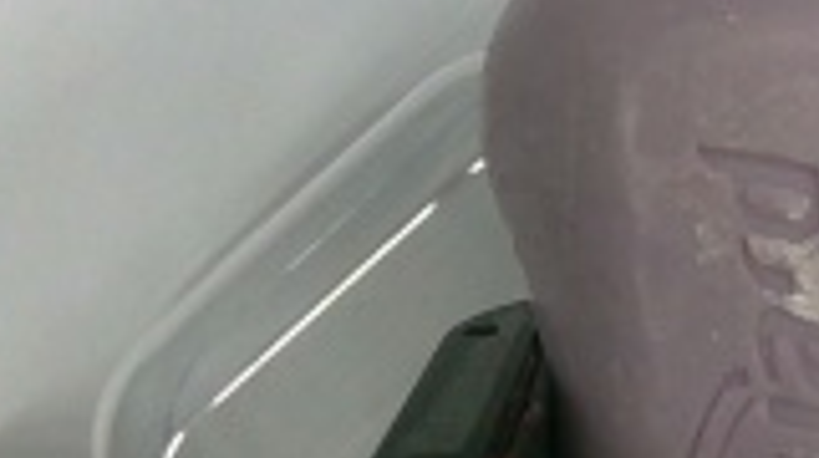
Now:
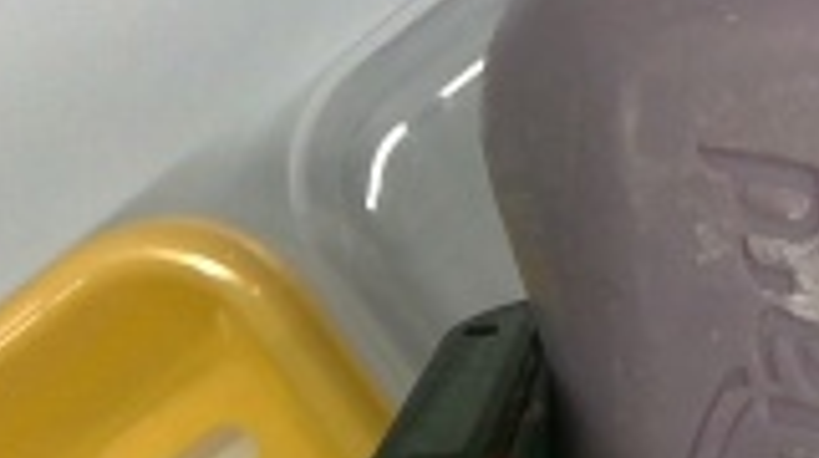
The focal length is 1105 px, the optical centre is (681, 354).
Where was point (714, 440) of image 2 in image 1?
moved
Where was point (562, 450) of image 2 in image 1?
on the gripper
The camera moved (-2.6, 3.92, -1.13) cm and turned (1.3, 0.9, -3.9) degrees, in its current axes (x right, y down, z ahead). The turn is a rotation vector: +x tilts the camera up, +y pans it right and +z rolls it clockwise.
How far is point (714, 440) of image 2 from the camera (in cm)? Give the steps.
In image 1: it moved, so can't triangulate
Estimated depth ≈ 7.0 cm
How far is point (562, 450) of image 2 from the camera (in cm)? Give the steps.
In image 1: it moves with the camera, so can't triangulate
Estimated depth ≈ 7.8 cm
